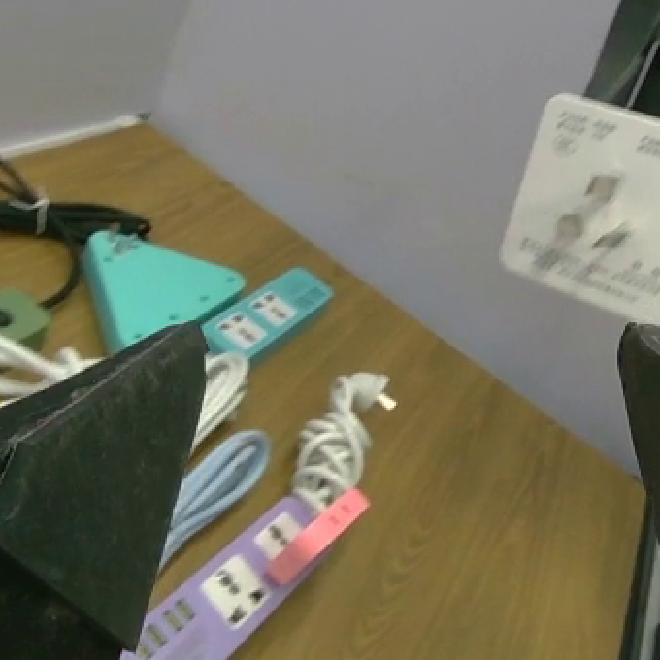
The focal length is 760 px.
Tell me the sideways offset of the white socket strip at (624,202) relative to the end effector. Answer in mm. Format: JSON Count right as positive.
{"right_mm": 61}
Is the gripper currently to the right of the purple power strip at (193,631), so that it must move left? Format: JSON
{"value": true}
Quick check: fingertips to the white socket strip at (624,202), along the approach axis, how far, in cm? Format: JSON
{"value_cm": 7.6}
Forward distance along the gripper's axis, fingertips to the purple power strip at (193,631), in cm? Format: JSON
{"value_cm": 2.1}
